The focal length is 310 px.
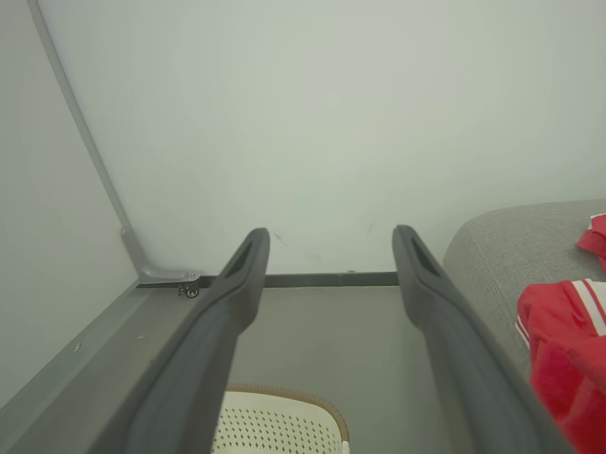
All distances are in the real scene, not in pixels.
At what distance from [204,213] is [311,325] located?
0.478 meters

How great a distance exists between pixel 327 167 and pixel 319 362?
0.506m

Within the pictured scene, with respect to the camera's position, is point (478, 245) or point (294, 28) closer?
point (478, 245)

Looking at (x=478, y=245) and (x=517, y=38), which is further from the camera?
(x=517, y=38)

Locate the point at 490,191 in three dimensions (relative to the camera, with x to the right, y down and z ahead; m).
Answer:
(0.471, -0.091, 0.773)

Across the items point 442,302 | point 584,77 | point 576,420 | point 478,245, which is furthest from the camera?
point 584,77

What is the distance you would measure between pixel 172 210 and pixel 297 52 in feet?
1.977

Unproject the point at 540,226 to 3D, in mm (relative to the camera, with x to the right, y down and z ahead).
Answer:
(345, -2, 437)

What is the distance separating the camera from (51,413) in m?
0.739

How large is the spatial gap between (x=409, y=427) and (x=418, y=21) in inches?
32.26

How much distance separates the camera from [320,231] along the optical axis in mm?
939

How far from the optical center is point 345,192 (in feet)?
2.824

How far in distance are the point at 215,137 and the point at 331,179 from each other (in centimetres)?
33.4

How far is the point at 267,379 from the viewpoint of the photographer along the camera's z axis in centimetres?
73.8

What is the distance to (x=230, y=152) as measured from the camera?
887 millimetres

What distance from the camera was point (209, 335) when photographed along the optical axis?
7.3cm

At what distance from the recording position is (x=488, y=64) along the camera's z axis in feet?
2.125

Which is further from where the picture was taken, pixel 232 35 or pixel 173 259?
pixel 173 259

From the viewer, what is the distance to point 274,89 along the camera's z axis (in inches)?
30.75

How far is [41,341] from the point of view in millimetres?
762

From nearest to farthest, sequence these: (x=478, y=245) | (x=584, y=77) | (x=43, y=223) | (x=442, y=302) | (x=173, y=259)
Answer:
(x=442, y=302), (x=478, y=245), (x=584, y=77), (x=43, y=223), (x=173, y=259)

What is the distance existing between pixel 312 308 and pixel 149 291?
634 millimetres

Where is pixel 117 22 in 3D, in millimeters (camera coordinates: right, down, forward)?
(-453, -499, 795)
